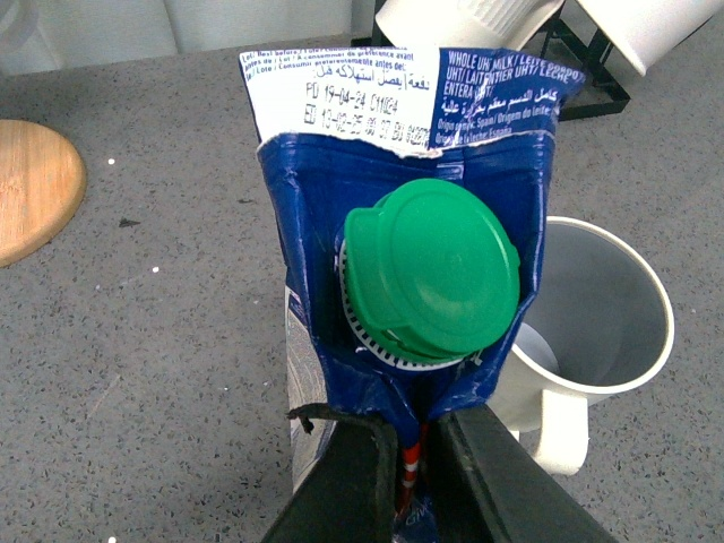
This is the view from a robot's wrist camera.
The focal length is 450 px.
Checking point x=686, y=304 against point x=376, y=137, the one with less depth is point x=376, y=137.
Along the camera's viewing axis, point x=511, y=120 is 85 mm out.
The Euclidean distance from point x=367, y=300 to point x=511, y=120 measures 45 mm.
Point x=527, y=55 sits 84 mm from the camera.
